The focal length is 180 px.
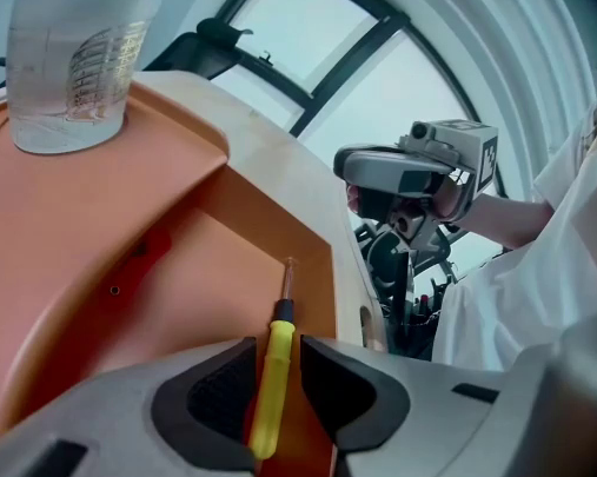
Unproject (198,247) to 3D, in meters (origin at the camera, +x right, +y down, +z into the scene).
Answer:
(-0.078, 0.007, 0.125)

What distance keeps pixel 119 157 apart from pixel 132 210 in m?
0.034

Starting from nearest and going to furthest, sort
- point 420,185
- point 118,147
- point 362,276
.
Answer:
1. point 118,147
2. point 420,185
3. point 362,276

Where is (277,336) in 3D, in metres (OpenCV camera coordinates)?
(-0.014, 0.070, 0.117)

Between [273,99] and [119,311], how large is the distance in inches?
54.55

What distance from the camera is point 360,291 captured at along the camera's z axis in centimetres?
29.0

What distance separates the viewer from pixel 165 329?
7.9 cm

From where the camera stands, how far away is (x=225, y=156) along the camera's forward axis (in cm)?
11.8

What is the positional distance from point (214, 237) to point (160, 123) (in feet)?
0.321

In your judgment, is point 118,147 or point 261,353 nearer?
point 118,147

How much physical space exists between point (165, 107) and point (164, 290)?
129mm

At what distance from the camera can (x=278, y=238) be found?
169mm

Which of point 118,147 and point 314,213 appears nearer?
point 118,147

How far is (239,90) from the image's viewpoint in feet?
3.268

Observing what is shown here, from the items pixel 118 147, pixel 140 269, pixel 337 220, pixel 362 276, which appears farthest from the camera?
pixel 337 220

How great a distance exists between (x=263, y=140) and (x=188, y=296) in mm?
431

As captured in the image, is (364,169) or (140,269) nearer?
(140,269)

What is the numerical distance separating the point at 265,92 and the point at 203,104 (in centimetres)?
93.7

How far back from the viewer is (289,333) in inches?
4.78

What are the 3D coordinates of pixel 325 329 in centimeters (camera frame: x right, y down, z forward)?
(2.0, 6.1, 11.3)

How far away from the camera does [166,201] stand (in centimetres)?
6.8

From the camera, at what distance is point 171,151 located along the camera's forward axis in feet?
0.274

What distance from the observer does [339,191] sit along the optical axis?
0.600 metres
